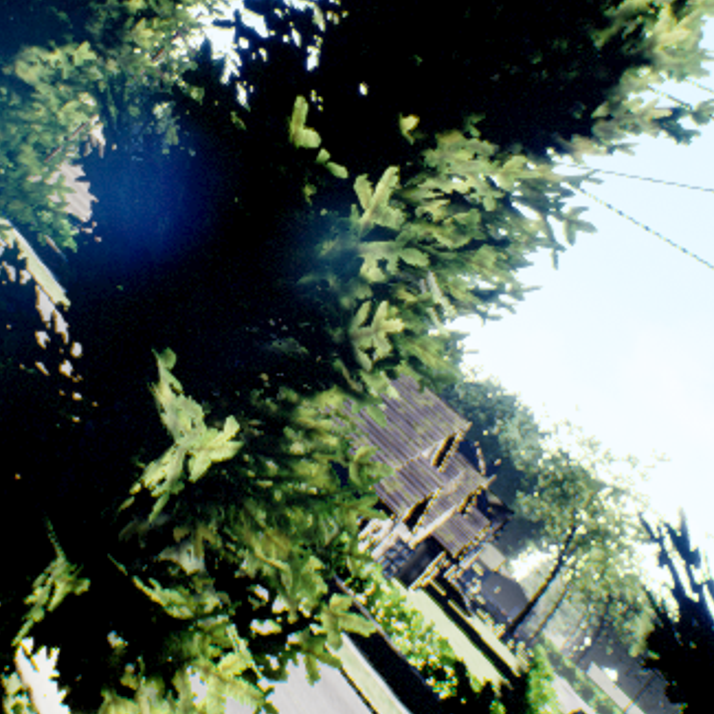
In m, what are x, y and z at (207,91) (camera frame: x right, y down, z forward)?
(-1.12, -2.01, 4.99)

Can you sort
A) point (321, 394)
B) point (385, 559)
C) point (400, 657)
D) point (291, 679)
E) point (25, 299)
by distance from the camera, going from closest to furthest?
point (25, 299)
point (321, 394)
point (291, 679)
point (400, 657)
point (385, 559)

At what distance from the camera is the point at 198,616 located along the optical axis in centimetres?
468

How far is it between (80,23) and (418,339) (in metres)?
6.61

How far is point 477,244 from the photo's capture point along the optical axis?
228 inches

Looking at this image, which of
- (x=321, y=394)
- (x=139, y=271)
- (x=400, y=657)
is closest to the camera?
(x=139, y=271)

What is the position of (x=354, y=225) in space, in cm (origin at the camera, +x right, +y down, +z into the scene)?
(-2, -86, 452)

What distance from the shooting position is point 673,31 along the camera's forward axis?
488cm

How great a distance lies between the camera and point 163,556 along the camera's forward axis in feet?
16.6

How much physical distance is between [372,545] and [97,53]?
24420mm

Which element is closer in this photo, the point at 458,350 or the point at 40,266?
the point at 458,350

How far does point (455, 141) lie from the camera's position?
531 cm

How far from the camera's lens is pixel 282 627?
559 centimetres

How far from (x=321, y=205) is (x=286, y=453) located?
2259mm

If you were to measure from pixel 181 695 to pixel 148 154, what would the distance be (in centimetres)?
373

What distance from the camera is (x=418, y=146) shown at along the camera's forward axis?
5516 mm

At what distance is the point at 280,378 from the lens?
554 cm

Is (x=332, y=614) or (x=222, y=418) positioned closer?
(x=222, y=418)

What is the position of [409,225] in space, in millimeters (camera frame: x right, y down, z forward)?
(388, -1012, 5339)

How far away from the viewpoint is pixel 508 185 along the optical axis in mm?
5135

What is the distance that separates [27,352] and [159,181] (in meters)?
1.63

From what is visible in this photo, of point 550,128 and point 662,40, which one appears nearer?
point 662,40

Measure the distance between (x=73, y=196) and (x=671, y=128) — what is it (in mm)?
54714
